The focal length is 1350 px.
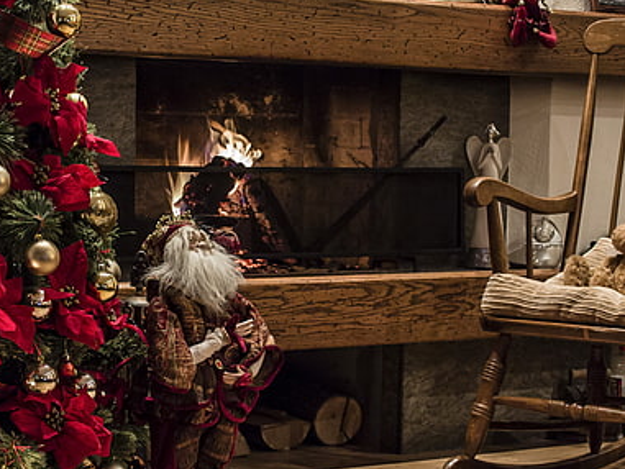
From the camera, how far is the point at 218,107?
11.8 feet

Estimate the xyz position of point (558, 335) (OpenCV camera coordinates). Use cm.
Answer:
(54, 22, 298)

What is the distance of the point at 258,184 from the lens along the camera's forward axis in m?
3.51

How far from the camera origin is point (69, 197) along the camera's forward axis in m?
2.56

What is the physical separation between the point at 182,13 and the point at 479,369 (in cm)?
129

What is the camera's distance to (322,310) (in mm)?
3359

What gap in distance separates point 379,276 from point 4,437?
124cm

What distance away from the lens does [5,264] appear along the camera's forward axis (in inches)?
98.2

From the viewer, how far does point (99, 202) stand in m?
2.63

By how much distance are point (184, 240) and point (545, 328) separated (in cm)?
88

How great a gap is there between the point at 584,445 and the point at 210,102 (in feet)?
4.58

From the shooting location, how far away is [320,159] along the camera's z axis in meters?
3.74

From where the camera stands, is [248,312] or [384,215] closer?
[248,312]

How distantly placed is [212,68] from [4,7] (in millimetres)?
1126

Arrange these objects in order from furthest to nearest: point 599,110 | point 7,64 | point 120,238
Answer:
1. point 599,110
2. point 120,238
3. point 7,64

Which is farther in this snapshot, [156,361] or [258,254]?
[258,254]

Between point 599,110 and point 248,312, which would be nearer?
point 248,312

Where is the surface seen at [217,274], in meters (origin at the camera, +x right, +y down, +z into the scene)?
(-0.18, 0.08, 2.60)

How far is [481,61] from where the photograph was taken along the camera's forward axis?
3.65m

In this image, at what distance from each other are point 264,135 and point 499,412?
101 cm

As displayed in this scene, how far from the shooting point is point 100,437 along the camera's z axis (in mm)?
2590

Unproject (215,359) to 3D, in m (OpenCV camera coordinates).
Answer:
(-0.19, 0.25, 2.65)

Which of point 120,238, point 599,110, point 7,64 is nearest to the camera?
point 7,64
